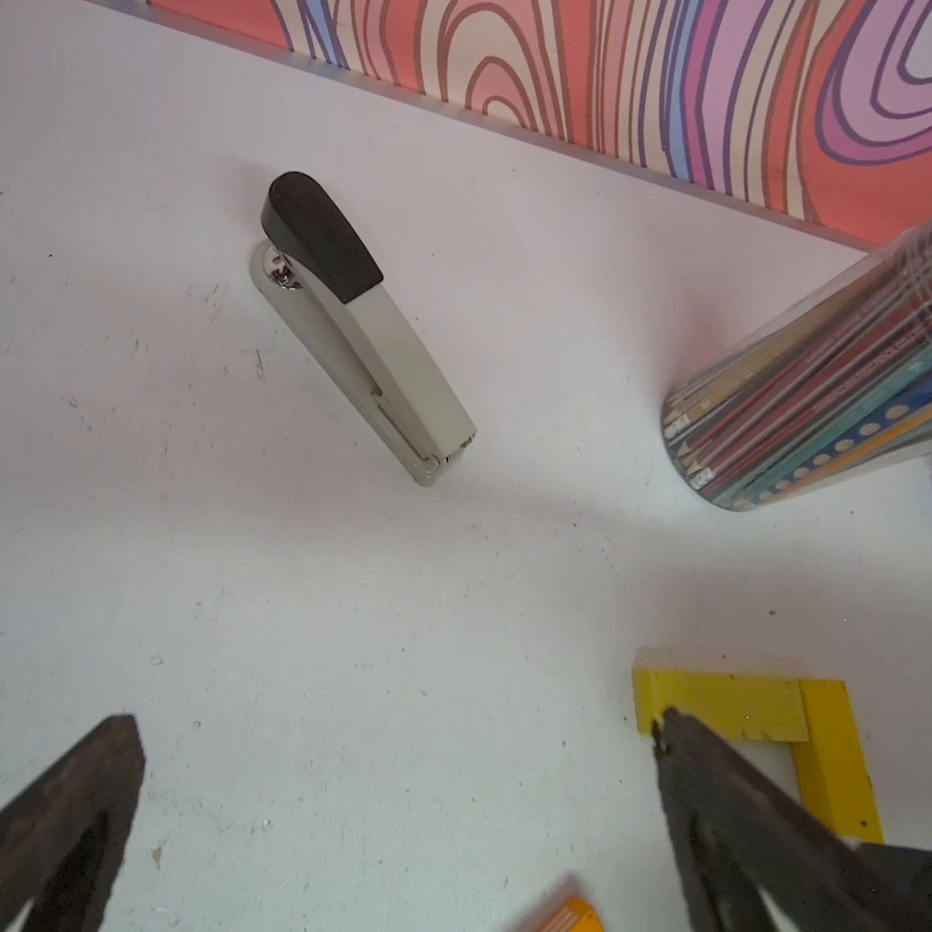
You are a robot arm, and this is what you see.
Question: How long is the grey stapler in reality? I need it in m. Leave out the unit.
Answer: 0.14

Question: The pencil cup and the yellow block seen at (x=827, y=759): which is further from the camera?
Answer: yellow block

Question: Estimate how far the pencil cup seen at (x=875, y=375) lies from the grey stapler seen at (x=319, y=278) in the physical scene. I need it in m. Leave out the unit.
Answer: 0.24

